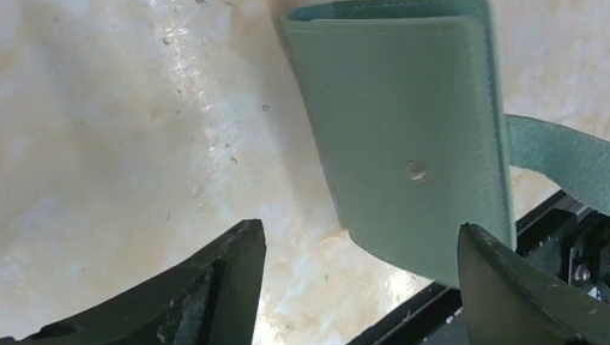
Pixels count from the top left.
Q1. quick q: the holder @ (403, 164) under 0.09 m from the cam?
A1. no

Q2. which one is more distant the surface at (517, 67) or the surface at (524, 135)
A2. the surface at (517, 67)

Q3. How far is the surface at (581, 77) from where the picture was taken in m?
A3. approx. 0.330 m

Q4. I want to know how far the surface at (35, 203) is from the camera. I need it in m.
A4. approx. 0.161 m

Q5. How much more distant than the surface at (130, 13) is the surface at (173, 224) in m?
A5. approx. 0.028 m

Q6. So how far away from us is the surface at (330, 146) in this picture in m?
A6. approx. 0.209 m

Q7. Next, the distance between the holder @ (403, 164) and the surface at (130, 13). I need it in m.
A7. approx. 0.100 m

